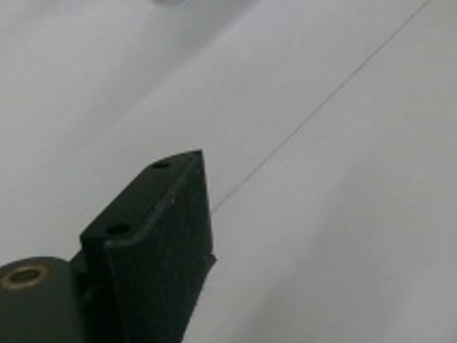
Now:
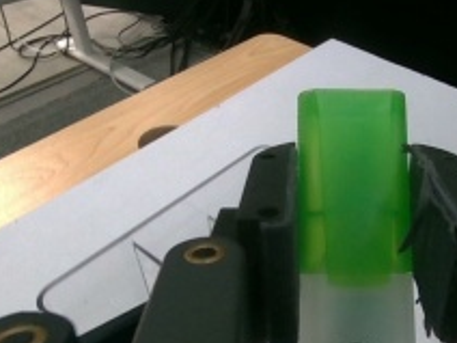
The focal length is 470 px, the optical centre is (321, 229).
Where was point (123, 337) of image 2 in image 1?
on the gripper
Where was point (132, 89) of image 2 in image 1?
out of view
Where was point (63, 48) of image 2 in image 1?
out of view
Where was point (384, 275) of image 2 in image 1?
moved
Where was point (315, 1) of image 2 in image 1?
out of view
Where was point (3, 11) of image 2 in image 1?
out of view
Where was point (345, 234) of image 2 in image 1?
moved
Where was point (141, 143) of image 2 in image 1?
out of view
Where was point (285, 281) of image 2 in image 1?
on the gripper
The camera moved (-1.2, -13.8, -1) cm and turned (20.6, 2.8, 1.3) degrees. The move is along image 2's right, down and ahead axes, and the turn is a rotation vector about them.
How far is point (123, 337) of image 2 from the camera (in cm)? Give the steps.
Same point in image 1: it moves with the camera, so can't triangulate
Estimated depth ~ 7.3 cm
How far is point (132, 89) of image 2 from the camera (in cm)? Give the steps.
Same point in image 1: out of view, so can't triangulate
Estimated depth ~ 155.3 cm
